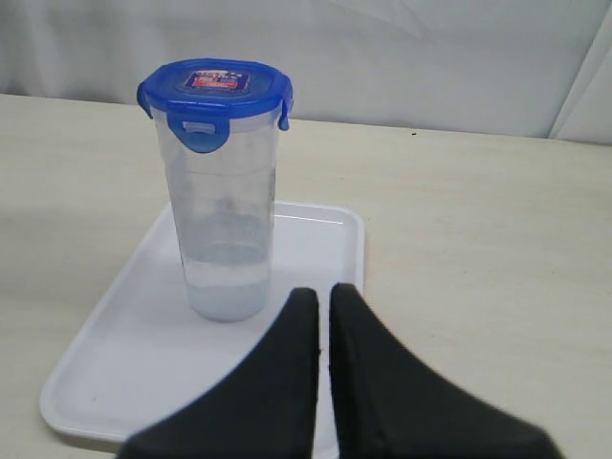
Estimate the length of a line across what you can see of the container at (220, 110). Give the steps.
Physical span ≈ 18.9 cm
Opposite edges: (189, 301), (219, 59)
Span in the image = √((219 − 189)² + (301 − 59)²) = 244 px
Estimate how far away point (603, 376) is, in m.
0.359
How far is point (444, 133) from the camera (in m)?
0.718
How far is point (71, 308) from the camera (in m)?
0.379
